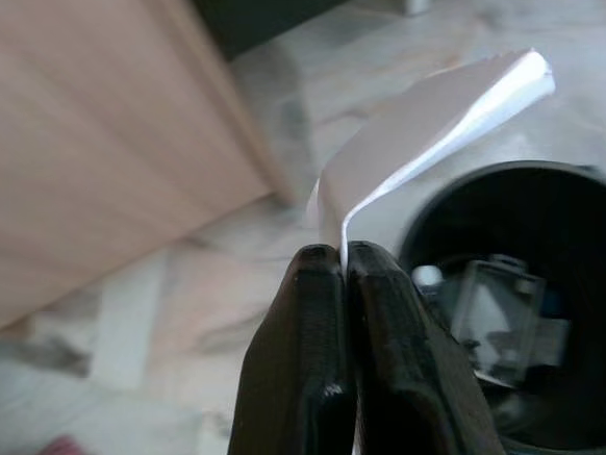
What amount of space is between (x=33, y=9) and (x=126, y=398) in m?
0.684

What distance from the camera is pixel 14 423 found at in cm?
80.4

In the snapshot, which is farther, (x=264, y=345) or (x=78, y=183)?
(x=78, y=183)

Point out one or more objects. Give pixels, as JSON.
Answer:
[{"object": "clear plastic container", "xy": [501, 310]}]

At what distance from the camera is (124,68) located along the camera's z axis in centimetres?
34.0

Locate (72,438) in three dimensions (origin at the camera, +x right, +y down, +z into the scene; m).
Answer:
(-0.427, 0.392, 0.777)

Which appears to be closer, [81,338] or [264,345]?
[264,345]

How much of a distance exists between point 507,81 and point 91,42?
0.318 meters

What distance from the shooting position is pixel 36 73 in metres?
0.311

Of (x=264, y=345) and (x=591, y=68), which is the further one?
(x=591, y=68)

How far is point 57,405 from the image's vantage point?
79.3cm

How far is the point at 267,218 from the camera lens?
796 millimetres

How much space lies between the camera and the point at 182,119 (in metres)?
0.426

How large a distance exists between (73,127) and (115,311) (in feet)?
1.693

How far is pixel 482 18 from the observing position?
2.702 ft

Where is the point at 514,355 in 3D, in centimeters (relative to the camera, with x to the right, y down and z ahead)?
(32.0, 19.4, 63.1)

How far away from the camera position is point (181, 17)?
345 millimetres

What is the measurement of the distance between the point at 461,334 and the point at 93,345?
26.05 inches
